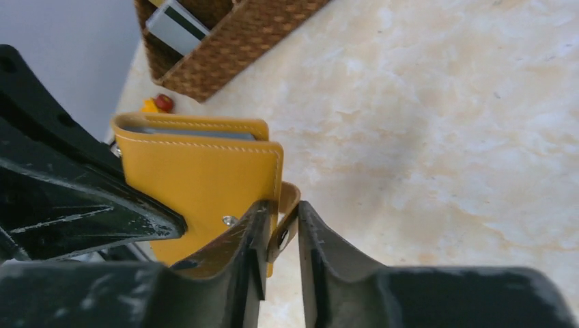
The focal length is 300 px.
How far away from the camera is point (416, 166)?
0.888 ft

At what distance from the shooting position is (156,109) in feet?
1.479

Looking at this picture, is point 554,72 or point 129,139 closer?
point 129,139

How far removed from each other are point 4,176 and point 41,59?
50.6 centimetres

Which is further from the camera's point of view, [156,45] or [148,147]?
[156,45]

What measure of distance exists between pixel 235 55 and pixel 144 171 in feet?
0.868

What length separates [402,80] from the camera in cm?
28.7

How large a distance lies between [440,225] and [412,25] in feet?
0.634

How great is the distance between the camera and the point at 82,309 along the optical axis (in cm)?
3.1

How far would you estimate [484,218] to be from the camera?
0.780 ft

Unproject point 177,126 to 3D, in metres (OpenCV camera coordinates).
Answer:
(-0.051, -0.018, 0.135)

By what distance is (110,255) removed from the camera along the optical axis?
474 mm

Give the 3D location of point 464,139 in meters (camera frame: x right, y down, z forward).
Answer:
(0.151, -0.023, 0.253)

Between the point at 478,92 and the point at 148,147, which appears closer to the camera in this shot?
the point at 148,147

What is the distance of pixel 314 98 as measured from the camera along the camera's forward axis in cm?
33.7

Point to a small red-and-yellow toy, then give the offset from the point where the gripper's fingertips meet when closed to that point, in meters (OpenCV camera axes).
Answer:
(158,104), offset (-0.199, -0.116, 0.306)

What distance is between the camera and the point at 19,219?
0.145 meters

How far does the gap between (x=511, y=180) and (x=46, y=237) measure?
31.6cm
